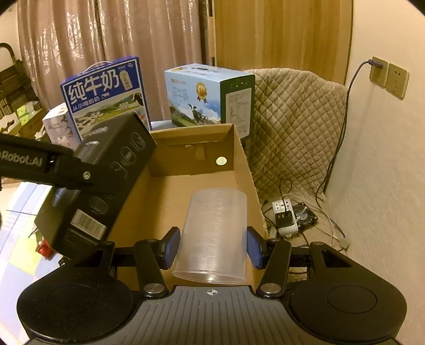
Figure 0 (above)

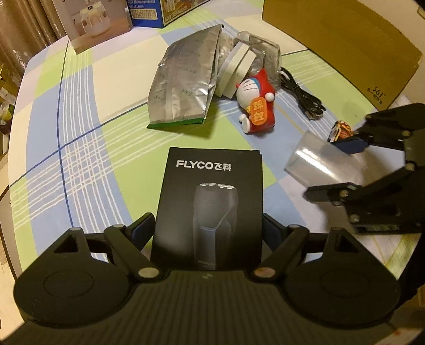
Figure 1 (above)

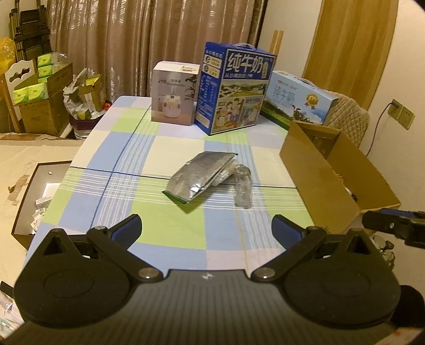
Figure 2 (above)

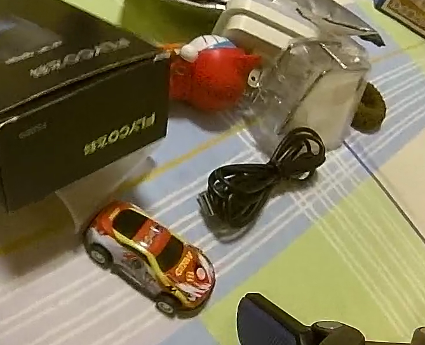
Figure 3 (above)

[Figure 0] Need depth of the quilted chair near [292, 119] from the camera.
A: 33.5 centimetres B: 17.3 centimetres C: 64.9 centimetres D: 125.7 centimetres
C
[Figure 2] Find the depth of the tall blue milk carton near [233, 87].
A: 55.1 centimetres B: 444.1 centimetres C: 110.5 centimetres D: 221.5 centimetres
A
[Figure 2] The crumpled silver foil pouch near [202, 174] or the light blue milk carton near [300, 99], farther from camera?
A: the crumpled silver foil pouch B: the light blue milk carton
B
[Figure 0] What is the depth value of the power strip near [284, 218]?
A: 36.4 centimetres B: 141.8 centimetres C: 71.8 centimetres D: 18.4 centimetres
C
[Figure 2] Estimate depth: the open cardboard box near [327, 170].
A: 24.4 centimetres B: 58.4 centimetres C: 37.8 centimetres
C
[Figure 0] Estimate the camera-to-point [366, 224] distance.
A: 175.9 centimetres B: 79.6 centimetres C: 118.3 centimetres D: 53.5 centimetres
D
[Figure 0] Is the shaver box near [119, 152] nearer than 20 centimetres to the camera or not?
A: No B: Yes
B
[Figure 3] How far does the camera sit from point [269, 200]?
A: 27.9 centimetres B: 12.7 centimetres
A
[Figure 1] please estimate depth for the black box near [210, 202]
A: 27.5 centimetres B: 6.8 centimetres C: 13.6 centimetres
C
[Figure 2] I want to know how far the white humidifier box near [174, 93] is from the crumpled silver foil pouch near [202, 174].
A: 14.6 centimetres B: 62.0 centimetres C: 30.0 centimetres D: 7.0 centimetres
C
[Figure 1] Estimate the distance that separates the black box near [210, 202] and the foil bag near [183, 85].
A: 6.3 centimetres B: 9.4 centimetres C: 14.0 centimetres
C
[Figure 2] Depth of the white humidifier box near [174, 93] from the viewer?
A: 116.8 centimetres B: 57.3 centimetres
B
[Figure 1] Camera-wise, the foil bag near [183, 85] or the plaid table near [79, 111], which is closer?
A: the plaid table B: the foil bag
B
